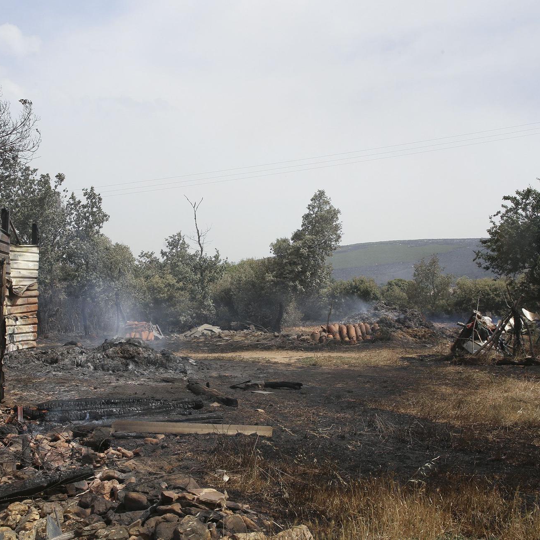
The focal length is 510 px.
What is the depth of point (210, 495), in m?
4.516
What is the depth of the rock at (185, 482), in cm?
493.0
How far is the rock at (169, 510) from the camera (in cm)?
422.7
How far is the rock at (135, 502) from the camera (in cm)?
446.5
